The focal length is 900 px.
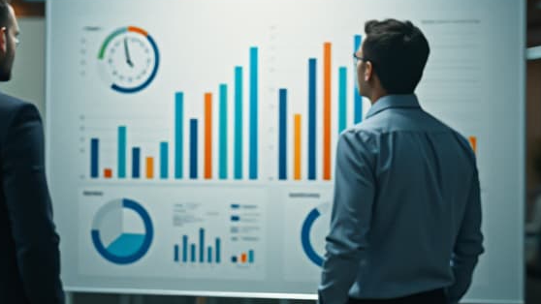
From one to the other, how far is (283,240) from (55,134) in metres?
0.95

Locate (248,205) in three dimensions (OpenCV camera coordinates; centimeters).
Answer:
(-8, 20, 331)

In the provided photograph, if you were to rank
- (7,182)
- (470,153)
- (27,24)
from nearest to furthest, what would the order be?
(7,182) < (470,153) < (27,24)

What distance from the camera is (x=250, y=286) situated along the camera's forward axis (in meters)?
3.32

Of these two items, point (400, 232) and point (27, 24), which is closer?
point (400, 232)

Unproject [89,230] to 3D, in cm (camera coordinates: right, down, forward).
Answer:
(-68, 30, 335)

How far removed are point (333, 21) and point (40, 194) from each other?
1574 mm

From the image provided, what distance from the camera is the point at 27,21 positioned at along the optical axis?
5.97 meters

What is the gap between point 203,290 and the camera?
332 centimetres

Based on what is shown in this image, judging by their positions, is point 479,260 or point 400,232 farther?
point 479,260

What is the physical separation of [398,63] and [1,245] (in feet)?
3.73

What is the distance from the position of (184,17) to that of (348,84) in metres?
0.65

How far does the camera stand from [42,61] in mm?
5984

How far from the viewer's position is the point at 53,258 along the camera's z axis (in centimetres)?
209

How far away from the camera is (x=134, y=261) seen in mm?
3331

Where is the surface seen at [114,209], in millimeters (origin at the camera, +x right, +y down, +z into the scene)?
(-582, 216, 3328)

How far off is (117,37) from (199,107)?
1.36 ft

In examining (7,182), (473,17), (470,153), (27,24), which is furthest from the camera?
(27,24)

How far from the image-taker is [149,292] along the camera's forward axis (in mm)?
3370

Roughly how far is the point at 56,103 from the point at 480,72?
156cm

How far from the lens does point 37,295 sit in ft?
6.85

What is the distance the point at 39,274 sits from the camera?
6.79ft

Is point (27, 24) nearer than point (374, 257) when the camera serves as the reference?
No
